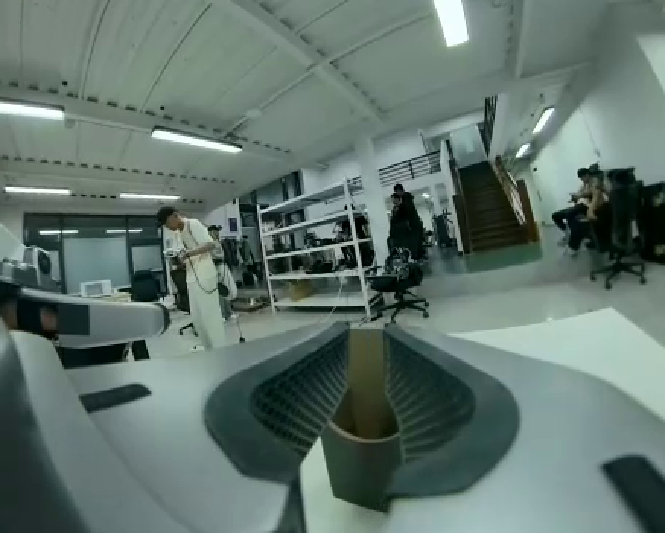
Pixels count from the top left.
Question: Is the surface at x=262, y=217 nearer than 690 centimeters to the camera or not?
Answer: Yes

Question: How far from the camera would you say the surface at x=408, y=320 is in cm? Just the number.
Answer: 247

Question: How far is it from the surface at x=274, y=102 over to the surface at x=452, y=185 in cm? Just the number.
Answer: 332

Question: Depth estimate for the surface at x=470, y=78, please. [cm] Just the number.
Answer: 198

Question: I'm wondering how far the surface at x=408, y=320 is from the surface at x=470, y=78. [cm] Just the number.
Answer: 315

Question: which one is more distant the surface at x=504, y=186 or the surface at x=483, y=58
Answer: surface at x=504, y=186

